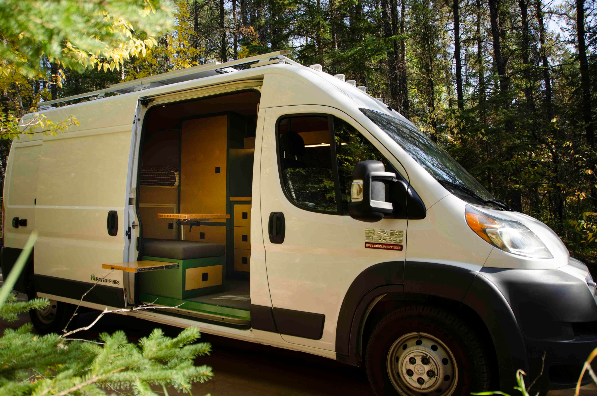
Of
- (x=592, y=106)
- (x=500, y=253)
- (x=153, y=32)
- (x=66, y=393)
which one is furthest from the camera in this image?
(x=592, y=106)

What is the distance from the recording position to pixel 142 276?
489 centimetres

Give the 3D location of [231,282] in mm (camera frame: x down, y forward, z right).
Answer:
(1131, 5926, -895)

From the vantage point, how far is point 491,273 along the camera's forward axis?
2699mm

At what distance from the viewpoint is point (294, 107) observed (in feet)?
11.8

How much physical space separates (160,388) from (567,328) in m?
2.51

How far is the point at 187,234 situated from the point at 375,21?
28.6ft

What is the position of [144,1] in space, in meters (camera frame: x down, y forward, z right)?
(-0.98, 2.20, -0.77)

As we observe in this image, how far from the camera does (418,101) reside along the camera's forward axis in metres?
17.4

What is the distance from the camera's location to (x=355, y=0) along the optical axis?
420 inches

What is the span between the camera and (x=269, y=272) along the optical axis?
3.53 metres

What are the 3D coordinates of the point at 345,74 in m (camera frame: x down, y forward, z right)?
(-3.09, 11.13, 1.18)

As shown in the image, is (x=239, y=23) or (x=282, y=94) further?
(x=239, y=23)

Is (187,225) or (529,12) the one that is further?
(529,12)

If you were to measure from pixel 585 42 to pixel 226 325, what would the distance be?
33.3 ft

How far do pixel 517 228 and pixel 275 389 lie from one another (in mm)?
2256

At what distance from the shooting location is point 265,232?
3.57m

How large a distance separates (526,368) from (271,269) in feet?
6.08

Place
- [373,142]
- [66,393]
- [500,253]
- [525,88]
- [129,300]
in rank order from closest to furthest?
[66,393] < [500,253] < [373,142] < [129,300] < [525,88]

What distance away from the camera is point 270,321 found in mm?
3510

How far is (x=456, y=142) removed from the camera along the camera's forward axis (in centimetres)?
1001

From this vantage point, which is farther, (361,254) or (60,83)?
(60,83)

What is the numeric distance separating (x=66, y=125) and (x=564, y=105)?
9.91 meters
